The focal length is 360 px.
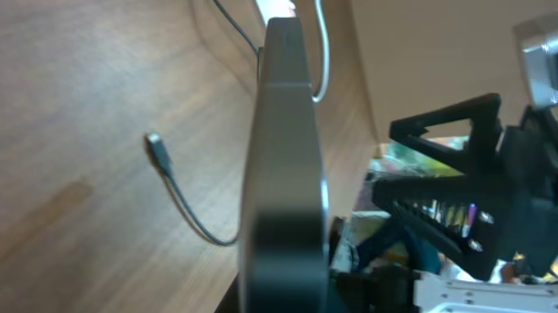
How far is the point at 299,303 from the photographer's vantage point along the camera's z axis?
5.5cm

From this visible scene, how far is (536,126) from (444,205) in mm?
69

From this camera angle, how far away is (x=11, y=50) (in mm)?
216

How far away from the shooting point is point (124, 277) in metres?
0.278

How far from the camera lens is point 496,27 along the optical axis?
747mm

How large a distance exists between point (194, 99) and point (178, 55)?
0.146 feet

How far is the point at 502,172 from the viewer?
0.189 metres

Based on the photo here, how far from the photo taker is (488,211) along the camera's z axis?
184mm

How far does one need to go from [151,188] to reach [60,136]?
0.283ft

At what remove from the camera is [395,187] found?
0.695 ft

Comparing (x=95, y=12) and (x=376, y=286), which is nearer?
(x=95, y=12)

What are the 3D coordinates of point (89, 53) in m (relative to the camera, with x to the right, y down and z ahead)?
(-0.140, -0.076, 0.261)

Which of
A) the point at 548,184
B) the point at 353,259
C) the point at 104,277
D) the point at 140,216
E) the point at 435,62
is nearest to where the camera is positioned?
the point at 548,184

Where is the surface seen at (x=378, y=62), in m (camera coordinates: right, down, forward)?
(0.250, -0.235, 0.885)

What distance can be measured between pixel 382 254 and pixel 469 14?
155.0 centimetres

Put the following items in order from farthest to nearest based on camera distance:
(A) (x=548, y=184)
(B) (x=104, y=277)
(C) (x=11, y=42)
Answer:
(B) (x=104, y=277)
(C) (x=11, y=42)
(A) (x=548, y=184)

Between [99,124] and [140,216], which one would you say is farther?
[140,216]

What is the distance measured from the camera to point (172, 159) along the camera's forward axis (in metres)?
0.328

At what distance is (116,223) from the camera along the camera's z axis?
0.274 metres

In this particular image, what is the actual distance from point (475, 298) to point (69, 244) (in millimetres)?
460

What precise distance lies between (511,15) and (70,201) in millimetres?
854

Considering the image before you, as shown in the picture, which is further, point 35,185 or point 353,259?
point 353,259

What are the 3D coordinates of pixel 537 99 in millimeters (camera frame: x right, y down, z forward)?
(134, -30, 181)
